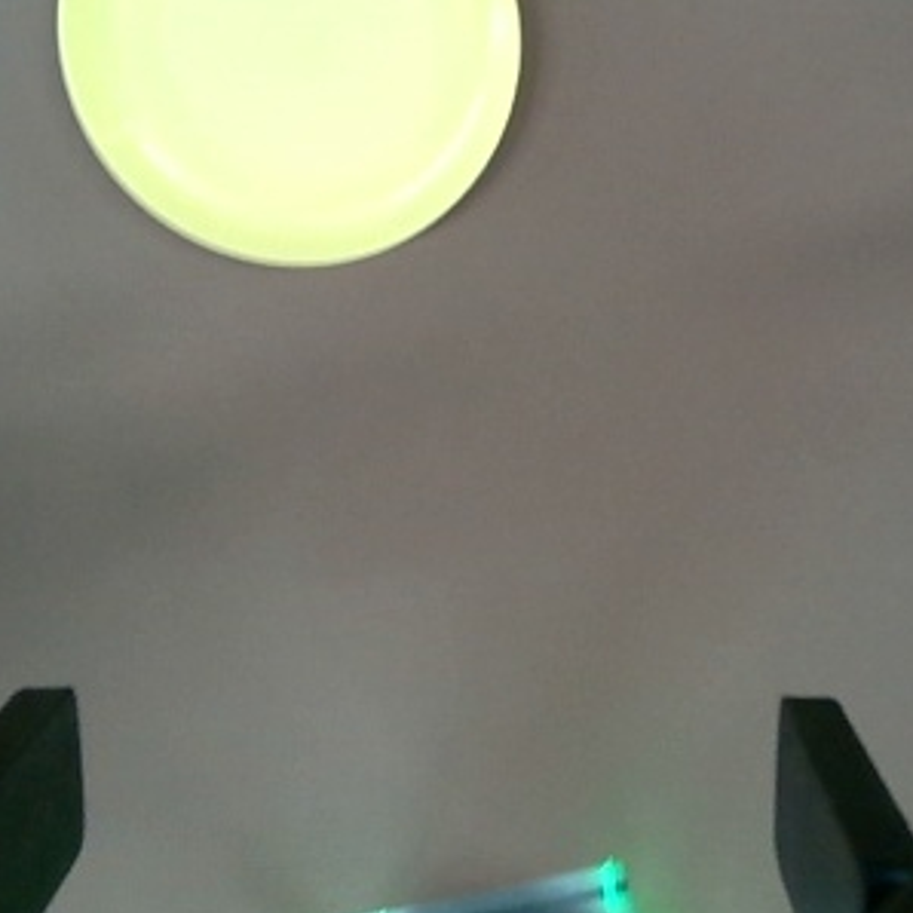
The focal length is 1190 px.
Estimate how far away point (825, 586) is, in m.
0.598
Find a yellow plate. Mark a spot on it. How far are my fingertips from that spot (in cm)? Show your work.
Where the fingertips would meet: pixel (441, 727), depth ≈ 16.4 cm
Yellow plate: pixel (289, 1), depth ≈ 48.5 cm
Ahead = object depth - fingertip depth = 48.5 - 16.4 = 32.1 cm
Right of the fingertips ≈ -8.3 cm
Down from the fingertips ≈ -18.0 cm
Straight-line distance = sqrt(ahead^2 + right^2 + down^2) = sqrt(32.1^2 + (-8.3)^2 + (-18.0)^2) = 37.7 cm
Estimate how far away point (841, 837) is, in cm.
11.8
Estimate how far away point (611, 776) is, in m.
0.633
